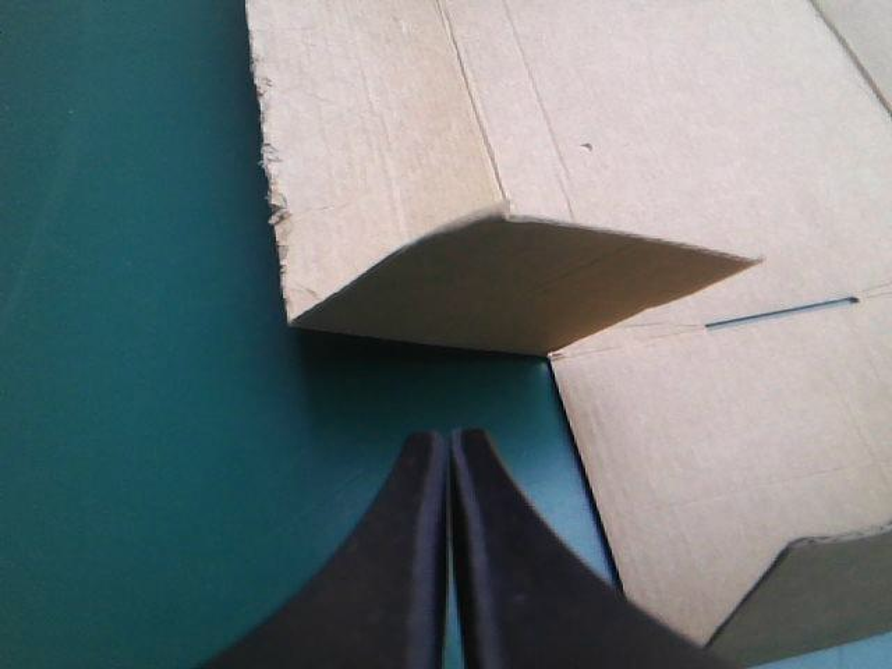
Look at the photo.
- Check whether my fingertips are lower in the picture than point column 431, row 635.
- no
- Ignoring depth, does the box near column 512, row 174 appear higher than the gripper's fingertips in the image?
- yes
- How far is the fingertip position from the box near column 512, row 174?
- 19.2 cm
